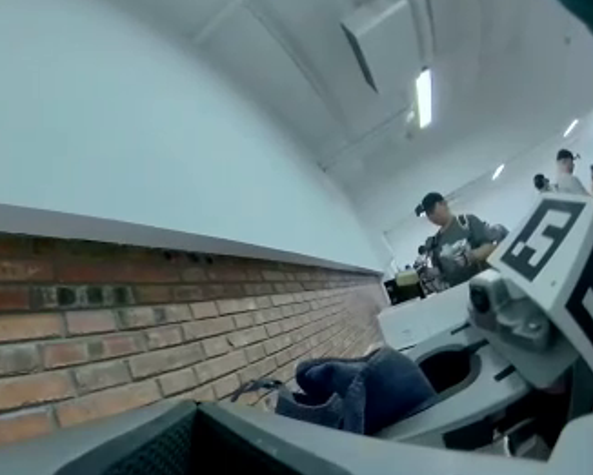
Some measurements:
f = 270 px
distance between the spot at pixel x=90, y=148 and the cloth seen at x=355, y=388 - 63 centimetres
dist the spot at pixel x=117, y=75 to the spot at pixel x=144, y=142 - 32 centimetres
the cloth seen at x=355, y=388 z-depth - 17 centimetres
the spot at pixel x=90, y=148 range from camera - 47 centimetres
